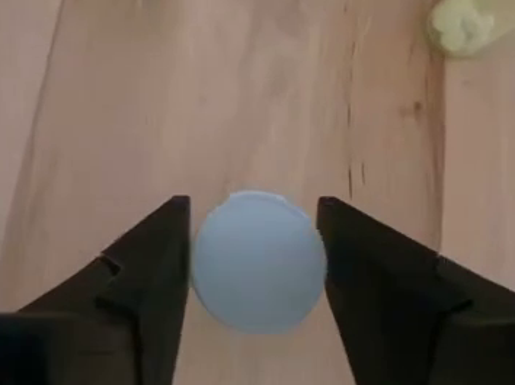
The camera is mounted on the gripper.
[INFO] the round white cap @ (258,263) distance to camera: 8.7 centimetres
[INFO] gripper opening for the round white cap @ (258,263): 2.5 centimetres
